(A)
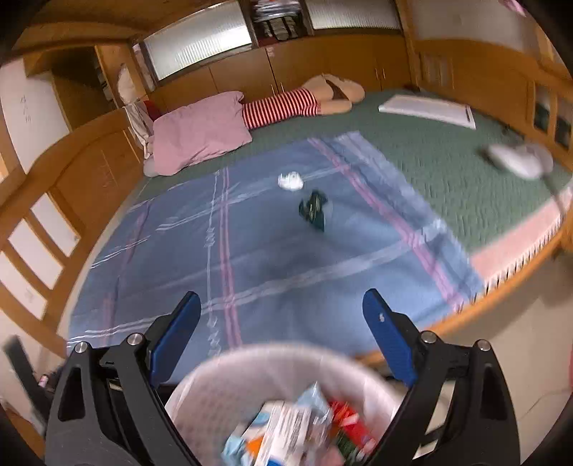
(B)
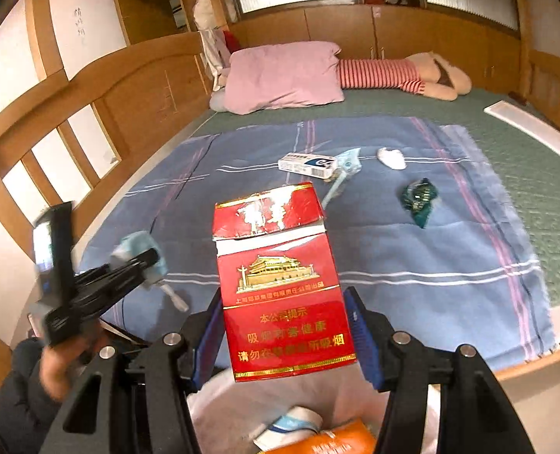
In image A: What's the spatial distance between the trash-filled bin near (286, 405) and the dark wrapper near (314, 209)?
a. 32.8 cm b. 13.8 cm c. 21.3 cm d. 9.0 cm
a
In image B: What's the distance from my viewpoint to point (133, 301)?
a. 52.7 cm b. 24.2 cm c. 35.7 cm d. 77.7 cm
c
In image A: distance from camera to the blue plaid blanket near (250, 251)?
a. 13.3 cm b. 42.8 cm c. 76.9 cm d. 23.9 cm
b
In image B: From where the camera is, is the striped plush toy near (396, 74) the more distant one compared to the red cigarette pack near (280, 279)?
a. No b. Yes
b
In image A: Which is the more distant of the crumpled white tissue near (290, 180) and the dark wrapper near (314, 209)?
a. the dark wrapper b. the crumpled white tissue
b
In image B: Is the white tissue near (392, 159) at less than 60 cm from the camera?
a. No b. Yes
b
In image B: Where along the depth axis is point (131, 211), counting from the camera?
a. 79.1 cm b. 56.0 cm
b
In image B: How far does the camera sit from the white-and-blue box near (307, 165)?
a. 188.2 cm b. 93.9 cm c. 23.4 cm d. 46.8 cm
d
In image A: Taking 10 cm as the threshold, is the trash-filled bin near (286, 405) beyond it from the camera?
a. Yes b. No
a
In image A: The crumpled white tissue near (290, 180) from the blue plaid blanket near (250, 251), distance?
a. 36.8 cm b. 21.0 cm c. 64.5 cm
b
